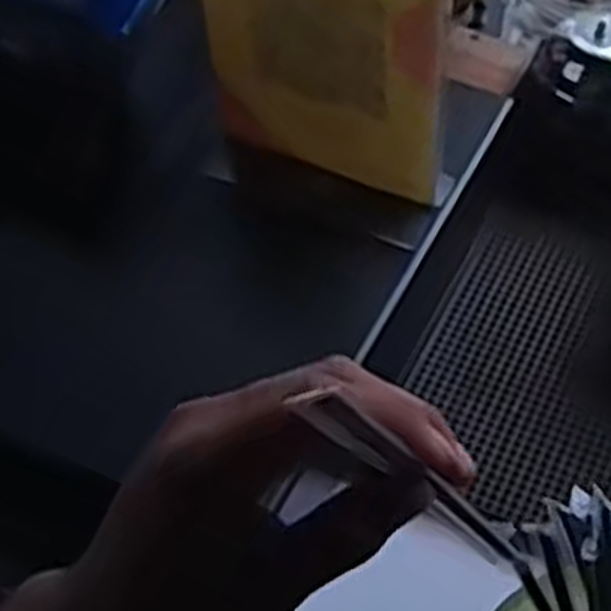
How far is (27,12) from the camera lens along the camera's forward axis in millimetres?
686

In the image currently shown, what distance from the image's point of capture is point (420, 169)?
671 mm

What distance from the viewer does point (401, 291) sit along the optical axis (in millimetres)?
663

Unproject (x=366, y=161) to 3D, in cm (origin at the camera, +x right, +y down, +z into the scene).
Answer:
(4.0, -8.8, 69.2)

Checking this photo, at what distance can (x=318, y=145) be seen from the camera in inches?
27.58

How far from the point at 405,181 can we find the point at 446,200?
29 mm

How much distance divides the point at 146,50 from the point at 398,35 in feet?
0.575

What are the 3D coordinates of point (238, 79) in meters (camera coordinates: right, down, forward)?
(-0.038, -0.135, 0.691)

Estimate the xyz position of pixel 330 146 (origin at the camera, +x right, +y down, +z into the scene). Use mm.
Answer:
(17, -97, 698)

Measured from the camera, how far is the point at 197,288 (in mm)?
763

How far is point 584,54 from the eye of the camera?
0.760 metres

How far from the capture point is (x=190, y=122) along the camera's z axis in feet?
2.389

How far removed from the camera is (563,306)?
741mm

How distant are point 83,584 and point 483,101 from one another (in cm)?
49.9

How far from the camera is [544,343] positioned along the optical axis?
0.742 m

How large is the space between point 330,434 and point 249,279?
465 millimetres
